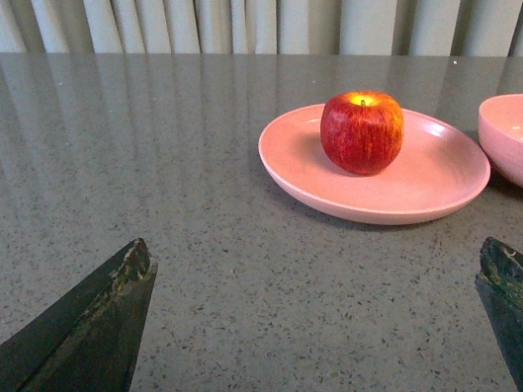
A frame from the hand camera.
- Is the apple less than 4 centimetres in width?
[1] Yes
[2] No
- [2] No
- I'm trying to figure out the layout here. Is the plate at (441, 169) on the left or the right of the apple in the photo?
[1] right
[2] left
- [1] right
